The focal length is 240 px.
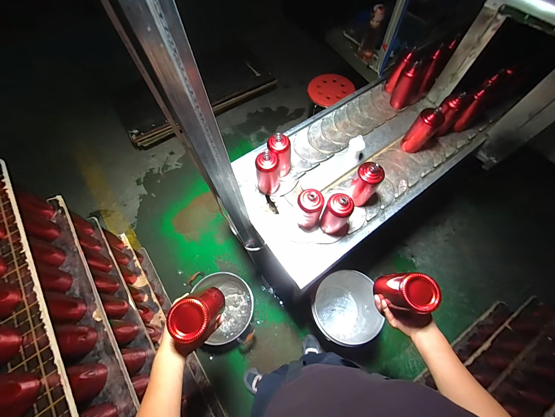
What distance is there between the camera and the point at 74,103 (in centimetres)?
177.1

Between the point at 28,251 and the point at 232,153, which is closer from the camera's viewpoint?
the point at 28,251

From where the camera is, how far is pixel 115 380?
0.647 metres

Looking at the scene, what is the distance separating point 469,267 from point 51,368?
1856 millimetres

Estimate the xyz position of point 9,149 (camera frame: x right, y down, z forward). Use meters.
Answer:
(-1.609, -0.354, 1.448)

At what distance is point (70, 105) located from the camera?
5.753 ft

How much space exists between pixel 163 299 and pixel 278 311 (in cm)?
63.8

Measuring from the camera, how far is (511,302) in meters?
1.346

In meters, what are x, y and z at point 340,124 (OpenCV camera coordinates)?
(0.286, -0.383, 1.095)

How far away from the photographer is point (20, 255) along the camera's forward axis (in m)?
0.577

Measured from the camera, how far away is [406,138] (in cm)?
101.6

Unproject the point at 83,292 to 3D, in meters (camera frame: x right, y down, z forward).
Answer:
(-0.596, 0.258, 0.742)

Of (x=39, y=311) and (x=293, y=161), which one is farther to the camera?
(x=293, y=161)

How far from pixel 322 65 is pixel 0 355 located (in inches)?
90.07

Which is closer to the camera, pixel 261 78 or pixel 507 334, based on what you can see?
pixel 507 334

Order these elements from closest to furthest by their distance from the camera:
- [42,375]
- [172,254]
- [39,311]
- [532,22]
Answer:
[42,375]
[39,311]
[532,22]
[172,254]

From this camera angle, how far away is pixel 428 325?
20.46 inches

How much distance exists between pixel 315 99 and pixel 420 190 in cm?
99.0

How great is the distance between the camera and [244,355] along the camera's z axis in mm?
1318

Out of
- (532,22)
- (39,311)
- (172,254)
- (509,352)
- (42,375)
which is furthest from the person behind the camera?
(172,254)

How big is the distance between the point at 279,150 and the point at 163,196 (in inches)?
50.35

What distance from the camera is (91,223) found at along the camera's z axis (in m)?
1.061

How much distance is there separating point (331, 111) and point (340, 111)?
0.139ft
